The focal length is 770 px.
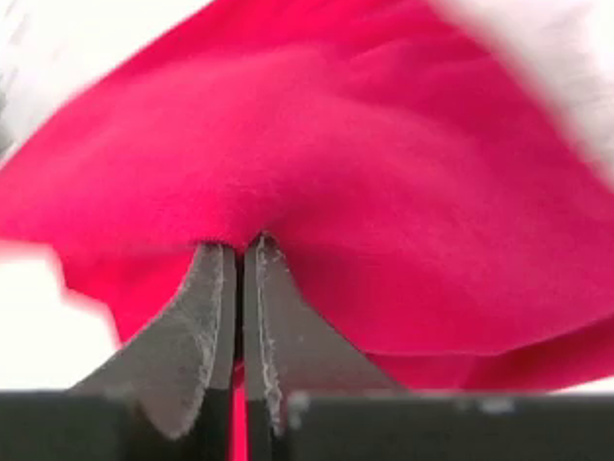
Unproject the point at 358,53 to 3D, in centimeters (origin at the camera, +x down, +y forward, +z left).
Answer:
(-7.5, 32.2, -2.2)

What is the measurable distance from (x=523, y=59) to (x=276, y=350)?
25.8 cm

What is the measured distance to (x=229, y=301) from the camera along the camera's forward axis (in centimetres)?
11.0

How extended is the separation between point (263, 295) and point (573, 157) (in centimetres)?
22.1

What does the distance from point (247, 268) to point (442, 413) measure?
3.68 inches

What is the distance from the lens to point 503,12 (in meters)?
0.320

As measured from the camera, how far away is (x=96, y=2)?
40.7cm

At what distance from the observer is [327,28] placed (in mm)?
338

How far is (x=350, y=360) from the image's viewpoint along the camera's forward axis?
0.090 metres

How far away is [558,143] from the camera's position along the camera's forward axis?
302mm

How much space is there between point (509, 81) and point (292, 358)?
9.77 inches

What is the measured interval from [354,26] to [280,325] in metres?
0.255

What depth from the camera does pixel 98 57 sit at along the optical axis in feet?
1.328

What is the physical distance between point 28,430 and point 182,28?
35.5 centimetres

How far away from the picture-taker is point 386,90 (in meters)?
0.302

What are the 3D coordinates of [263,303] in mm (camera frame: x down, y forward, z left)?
(10, 108, 6)

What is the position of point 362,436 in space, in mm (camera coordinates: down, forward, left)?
(9, 34, -2)

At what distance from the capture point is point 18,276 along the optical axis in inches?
16.61
